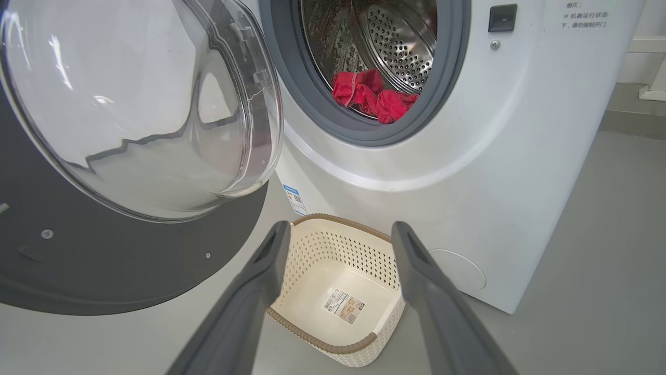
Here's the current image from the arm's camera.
Need depth of the spot at pixel (516, 273) from the camera.
[A] 14.2 inches
[B] 45.7 inches
[C] 82.0 inches
[D] 25.5 inches
=> A
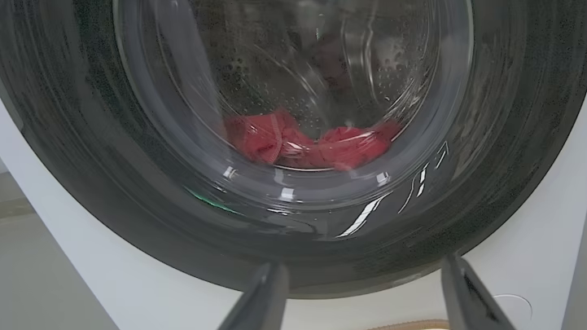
Need depth of the spot at pixel (126, 182) from the camera.
[A] 8.8 inches
[B] 25.7 inches
[C] 15.1 inches
=> C
